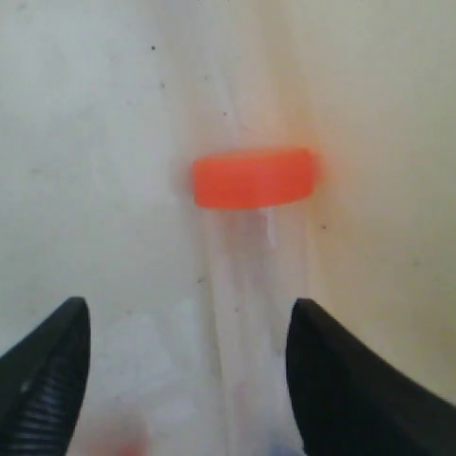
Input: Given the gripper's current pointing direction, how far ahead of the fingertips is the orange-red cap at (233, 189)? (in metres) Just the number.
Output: 0.026
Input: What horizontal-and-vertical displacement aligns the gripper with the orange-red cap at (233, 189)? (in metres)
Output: 0.012 to the right / 0.030 up
